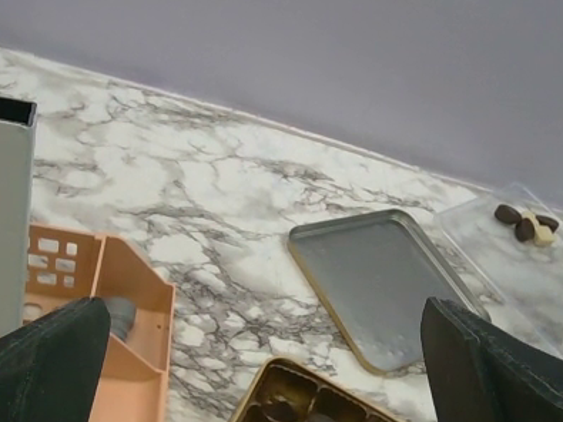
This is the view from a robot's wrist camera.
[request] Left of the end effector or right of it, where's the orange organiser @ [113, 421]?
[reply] left
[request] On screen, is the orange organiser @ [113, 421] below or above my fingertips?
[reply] below
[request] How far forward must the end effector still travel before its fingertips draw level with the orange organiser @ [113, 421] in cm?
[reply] 7.5
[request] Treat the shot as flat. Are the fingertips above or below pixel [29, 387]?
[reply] above
